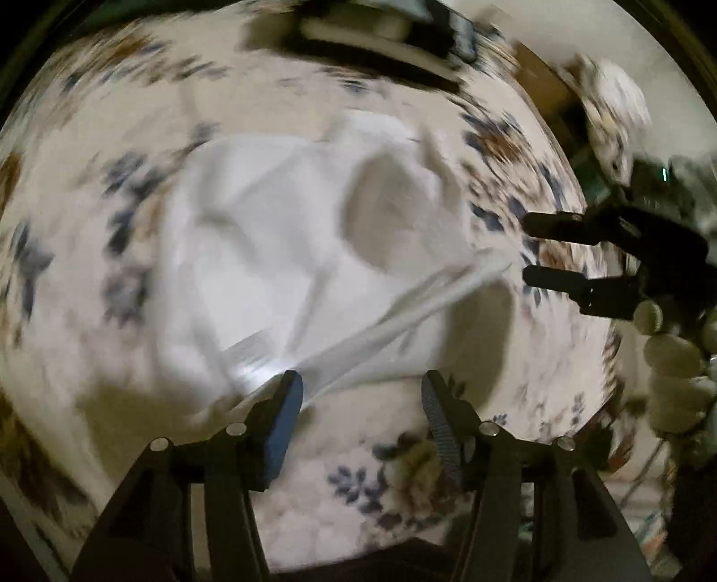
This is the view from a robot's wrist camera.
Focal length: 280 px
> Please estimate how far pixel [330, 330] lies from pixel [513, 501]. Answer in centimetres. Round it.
16 centimeters
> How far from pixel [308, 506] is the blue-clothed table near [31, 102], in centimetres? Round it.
Not in this picture
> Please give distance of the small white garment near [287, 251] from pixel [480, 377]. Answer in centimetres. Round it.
20 centimeters
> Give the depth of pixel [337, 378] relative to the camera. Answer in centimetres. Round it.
19 centimeters
